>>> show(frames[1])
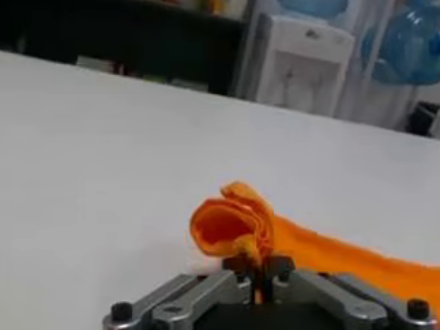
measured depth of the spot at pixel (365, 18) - 172.6 centimetres
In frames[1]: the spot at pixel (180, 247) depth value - 29.2 centimetres
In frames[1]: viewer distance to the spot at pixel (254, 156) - 47.2 centimetres
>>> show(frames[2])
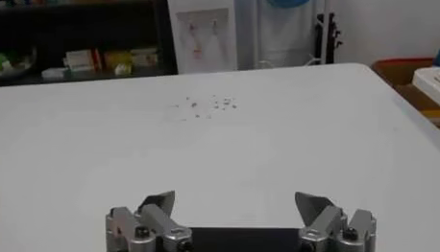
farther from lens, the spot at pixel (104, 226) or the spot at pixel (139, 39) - the spot at pixel (139, 39)
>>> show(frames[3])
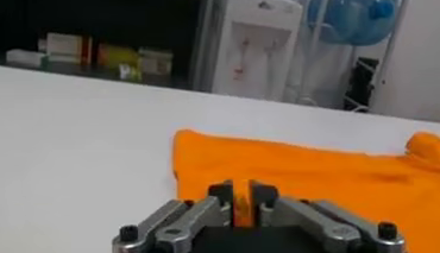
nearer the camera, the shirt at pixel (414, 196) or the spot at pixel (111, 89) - the shirt at pixel (414, 196)
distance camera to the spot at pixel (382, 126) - 61.9 centimetres
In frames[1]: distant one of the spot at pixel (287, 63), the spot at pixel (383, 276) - the spot at pixel (287, 63)
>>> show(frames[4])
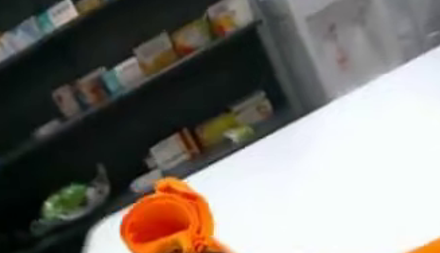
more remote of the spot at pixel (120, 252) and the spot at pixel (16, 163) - the spot at pixel (16, 163)
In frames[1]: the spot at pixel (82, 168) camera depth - 36.6 centimetres
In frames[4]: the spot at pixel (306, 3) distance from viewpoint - 148.8 centimetres
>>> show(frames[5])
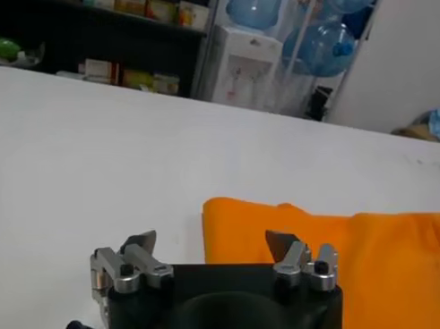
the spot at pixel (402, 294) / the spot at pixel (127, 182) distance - 28.9 centimetres
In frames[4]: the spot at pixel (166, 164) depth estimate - 179.0 centimetres
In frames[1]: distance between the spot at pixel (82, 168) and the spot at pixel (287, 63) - 123.4 centimetres
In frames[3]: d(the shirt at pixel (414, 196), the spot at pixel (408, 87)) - 182.8 centimetres
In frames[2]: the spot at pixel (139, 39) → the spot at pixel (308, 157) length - 164.2 centimetres
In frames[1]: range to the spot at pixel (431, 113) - 179.1 centimetres
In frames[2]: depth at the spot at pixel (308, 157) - 38.4 centimetres
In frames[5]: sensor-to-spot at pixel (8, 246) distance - 21.3 centimetres
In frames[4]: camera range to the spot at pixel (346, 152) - 54.4 centimetres
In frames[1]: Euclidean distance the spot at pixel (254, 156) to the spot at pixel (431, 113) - 156.6 centimetres
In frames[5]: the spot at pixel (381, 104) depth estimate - 220.0 centimetres
